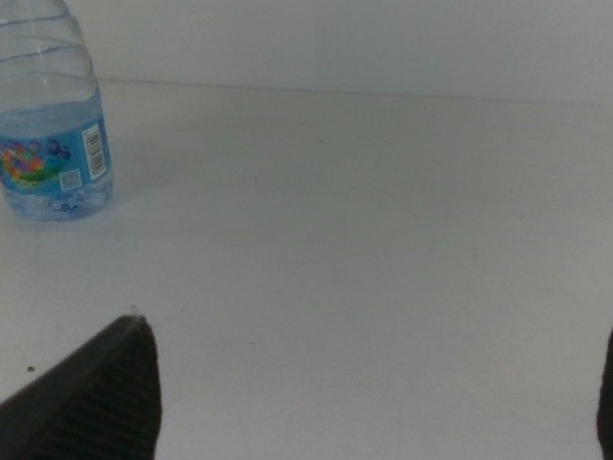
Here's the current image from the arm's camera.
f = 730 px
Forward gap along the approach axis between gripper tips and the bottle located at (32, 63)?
0.293 m.
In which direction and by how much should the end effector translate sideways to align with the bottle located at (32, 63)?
0.176 m left.
